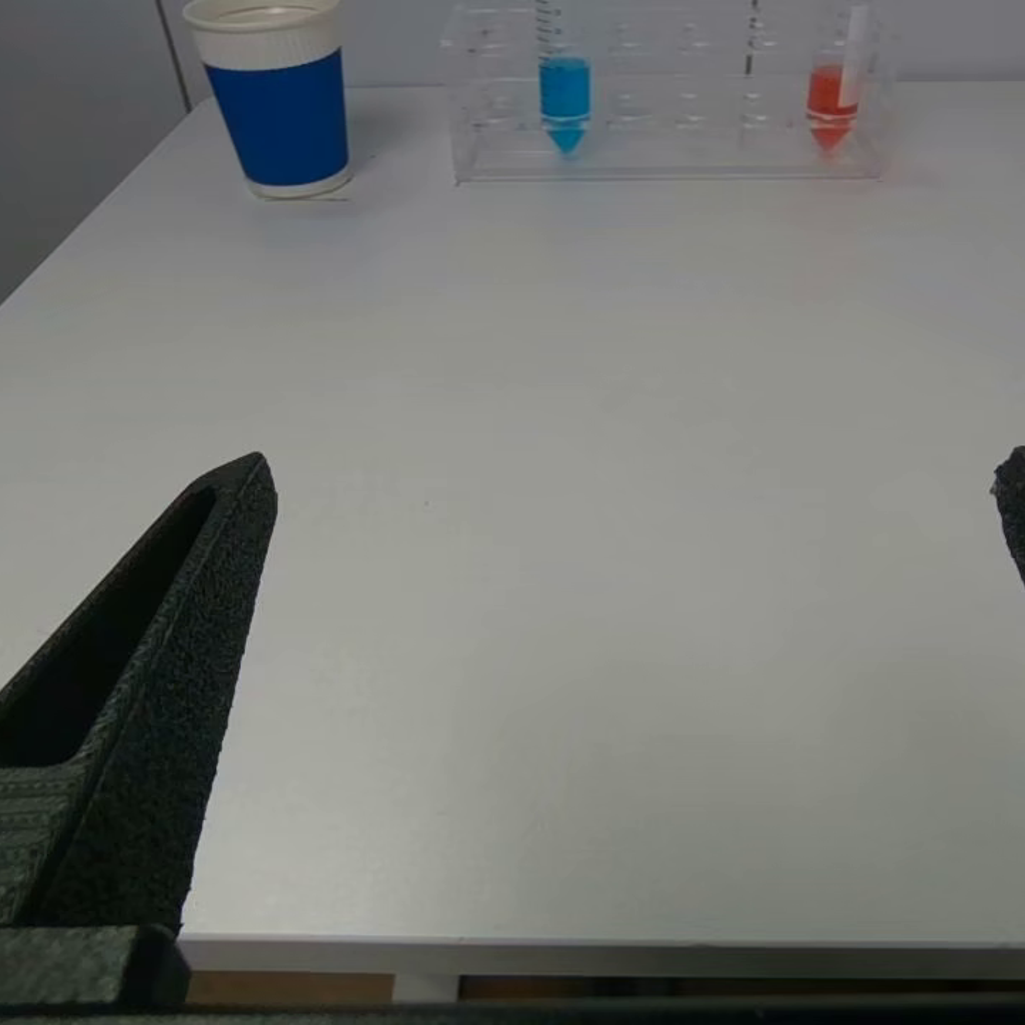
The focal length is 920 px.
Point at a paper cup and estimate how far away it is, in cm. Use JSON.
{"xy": [271, 47], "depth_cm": 44.6}
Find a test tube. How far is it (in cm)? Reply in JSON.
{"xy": [561, 66], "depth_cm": 49.1}
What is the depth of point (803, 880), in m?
0.212
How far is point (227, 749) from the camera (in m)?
0.240
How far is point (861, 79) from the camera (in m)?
0.525
